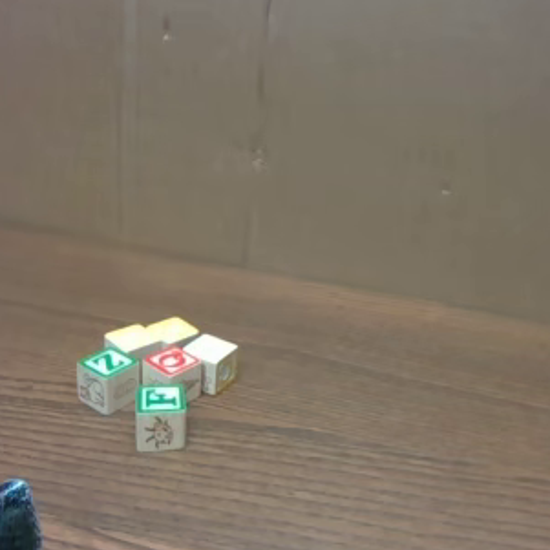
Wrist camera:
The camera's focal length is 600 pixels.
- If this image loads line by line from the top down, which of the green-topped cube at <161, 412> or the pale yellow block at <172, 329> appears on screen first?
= the pale yellow block
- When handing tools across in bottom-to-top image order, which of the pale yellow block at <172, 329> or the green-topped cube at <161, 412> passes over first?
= the green-topped cube
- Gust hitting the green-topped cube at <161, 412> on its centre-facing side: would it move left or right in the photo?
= left
